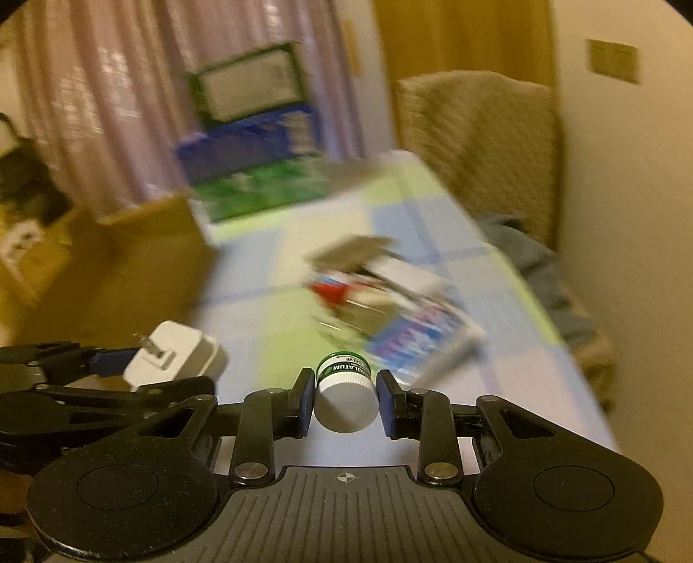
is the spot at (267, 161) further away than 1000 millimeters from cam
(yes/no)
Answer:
No
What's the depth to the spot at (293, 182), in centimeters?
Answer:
57.6 centimeters
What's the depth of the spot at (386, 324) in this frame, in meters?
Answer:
0.320 meters
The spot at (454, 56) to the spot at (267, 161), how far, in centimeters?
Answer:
52.2 centimeters
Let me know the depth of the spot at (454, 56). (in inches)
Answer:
22.9 inches
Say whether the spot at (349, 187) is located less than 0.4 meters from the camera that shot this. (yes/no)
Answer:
No
